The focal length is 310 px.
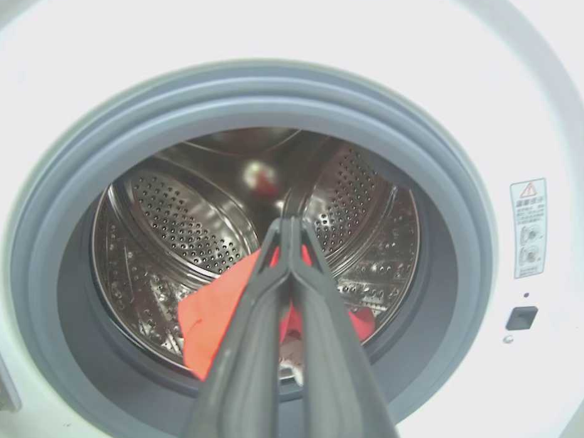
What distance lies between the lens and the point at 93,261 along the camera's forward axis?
28.1 cm

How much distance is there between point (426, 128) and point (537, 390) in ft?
0.861

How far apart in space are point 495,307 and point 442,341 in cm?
5.1

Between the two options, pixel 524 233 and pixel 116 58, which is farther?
pixel 524 233

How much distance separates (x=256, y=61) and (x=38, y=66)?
0.360 feet

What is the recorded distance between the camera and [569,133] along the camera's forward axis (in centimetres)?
17.8

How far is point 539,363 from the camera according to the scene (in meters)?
0.259

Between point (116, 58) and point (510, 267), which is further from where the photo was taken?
point (510, 267)

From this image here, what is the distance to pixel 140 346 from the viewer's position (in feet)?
1.080

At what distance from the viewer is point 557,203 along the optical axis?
8.21 inches

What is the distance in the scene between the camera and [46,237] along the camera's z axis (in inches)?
7.33

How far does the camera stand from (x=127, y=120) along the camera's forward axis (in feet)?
0.538

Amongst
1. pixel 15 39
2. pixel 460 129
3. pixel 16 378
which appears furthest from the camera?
pixel 16 378

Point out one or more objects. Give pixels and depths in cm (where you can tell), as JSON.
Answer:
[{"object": "porthole", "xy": [248, 115], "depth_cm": 16.8}, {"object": "red cloth", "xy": [210, 317]}]

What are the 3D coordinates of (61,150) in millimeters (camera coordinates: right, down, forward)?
(-127, -38, 168)

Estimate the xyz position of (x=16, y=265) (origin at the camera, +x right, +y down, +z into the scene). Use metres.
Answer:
(-0.173, 0.029, 0.191)

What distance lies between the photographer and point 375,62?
16.3cm

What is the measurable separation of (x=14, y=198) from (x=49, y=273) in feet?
0.170
